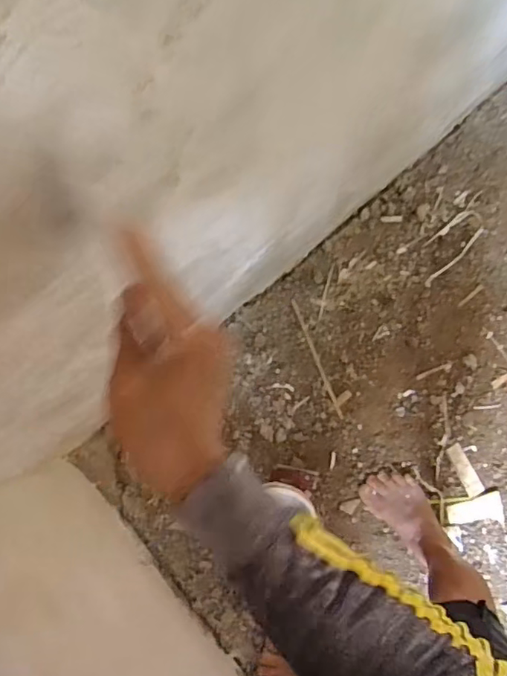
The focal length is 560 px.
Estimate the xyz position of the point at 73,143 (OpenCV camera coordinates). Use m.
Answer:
(-0.094, -0.098, 0.326)

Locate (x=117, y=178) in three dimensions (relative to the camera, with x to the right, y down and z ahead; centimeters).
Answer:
(-8.5, -9.6, 38.6)

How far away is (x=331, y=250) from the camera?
3.776 ft

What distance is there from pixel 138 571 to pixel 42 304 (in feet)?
2.19

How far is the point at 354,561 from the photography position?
0.34 meters

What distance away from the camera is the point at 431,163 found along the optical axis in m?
1.15

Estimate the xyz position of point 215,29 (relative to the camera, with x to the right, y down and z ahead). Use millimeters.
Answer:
(-19, -163, 346)

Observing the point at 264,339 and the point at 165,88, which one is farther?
the point at 264,339

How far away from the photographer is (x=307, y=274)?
1148mm

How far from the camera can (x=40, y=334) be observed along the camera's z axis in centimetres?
49.8

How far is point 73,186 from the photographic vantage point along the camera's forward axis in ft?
1.17

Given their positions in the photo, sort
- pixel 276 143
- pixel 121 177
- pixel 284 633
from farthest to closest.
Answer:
pixel 276 143 > pixel 121 177 > pixel 284 633

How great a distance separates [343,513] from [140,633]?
1.590ft

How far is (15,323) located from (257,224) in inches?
13.32

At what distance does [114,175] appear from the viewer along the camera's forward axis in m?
0.38

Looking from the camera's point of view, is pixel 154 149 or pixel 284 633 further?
pixel 154 149

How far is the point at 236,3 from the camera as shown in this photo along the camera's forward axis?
0.34m

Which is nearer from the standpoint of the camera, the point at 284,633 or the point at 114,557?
the point at 284,633

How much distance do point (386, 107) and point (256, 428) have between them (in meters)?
0.64

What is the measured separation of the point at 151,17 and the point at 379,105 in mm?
446

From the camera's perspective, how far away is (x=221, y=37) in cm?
35.8

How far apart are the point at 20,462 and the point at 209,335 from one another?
1.983ft

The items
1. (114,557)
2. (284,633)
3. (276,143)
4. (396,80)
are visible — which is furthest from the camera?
(114,557)
